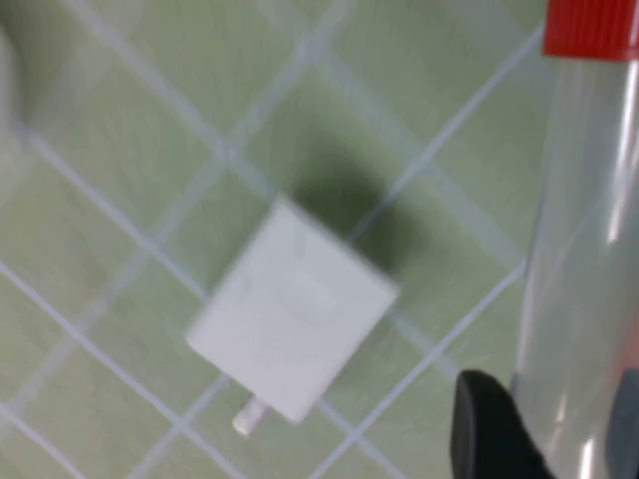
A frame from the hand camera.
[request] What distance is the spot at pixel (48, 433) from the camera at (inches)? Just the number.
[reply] 10.0
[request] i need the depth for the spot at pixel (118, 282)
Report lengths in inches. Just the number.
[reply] 9.7
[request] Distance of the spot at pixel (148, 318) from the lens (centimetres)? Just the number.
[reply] 24.9
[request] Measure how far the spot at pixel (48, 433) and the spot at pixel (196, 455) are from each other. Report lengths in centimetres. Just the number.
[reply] 6.2
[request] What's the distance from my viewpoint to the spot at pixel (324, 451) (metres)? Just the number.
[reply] 0.256
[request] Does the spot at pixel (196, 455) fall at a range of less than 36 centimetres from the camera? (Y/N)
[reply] Y
